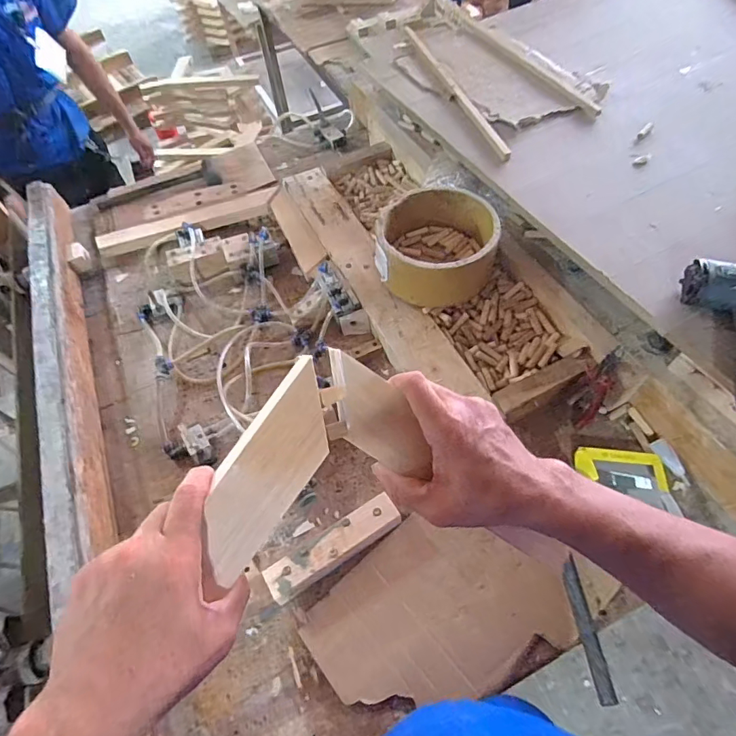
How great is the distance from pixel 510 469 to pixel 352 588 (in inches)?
16.89

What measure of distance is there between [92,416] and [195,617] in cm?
66.7

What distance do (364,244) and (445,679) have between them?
30.25 inches

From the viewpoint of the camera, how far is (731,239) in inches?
28.96

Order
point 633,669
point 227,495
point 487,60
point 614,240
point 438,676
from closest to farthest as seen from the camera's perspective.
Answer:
1. point 227,495
2. point 438,676
3. point 614,240
4. point 487,60
5. point 633,669

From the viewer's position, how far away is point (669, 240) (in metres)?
0.741

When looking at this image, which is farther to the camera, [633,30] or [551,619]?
[633,30]

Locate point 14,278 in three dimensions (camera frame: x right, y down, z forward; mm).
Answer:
(-783, -198, 1009)

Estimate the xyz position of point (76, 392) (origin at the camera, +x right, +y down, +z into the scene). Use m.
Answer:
(-0.519, 0.044, 0.810)

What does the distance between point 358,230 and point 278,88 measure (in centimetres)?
183.5

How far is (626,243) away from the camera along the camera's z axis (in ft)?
2.452

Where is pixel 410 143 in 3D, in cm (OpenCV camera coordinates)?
(9.9, -52.6, 106.7)

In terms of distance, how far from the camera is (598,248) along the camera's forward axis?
2.496 feet

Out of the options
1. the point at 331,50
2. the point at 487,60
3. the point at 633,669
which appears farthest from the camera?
the point at 331,50

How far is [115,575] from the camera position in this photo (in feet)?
0.897

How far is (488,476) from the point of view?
1.100 ft

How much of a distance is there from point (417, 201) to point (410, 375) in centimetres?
60.8

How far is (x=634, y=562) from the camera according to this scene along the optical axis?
340mm

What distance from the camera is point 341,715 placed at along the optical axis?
583 mm

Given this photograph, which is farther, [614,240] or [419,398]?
[614,240]

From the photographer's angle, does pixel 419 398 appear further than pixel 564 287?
No

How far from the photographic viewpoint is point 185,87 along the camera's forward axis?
2.245 m

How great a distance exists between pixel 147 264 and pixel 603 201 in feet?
3.095
